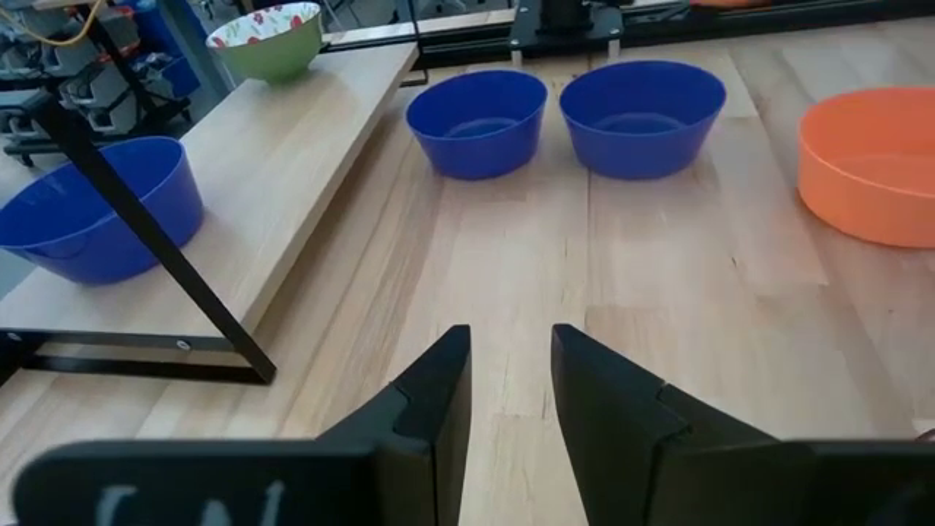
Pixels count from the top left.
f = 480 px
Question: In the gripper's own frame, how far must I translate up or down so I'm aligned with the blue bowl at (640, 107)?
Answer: 4.8 cm up

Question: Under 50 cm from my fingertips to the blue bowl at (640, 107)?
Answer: yes

